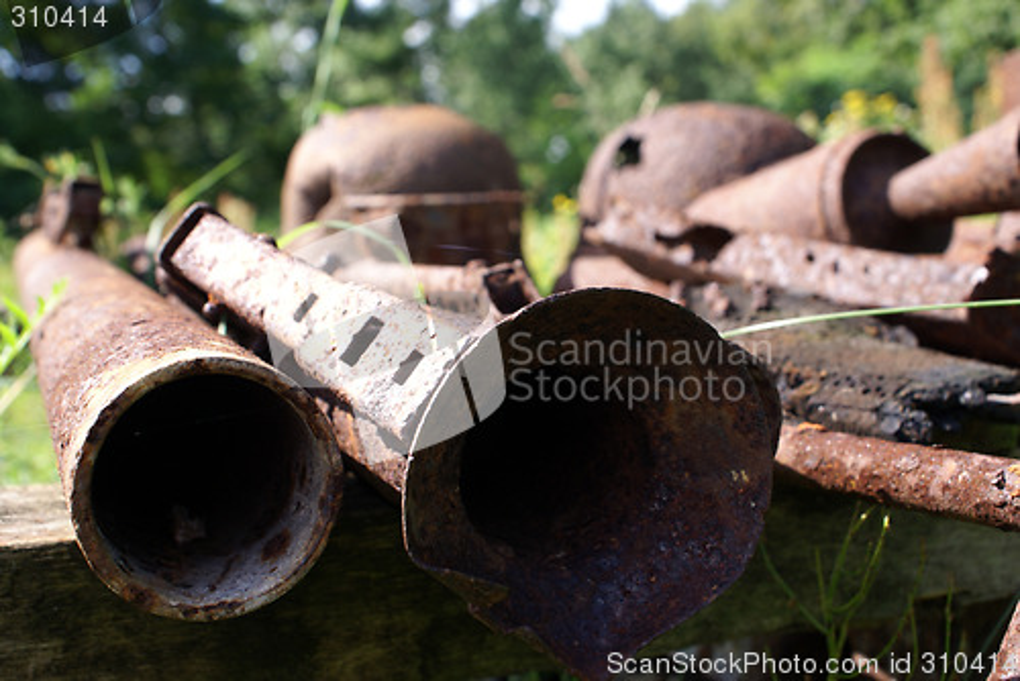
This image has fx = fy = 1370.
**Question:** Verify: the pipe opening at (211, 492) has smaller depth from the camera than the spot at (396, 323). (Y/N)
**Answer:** N

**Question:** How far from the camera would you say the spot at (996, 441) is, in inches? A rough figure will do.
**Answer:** About 22 inches

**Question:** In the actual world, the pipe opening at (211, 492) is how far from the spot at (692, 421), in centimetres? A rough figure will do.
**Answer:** About 18 centimetres

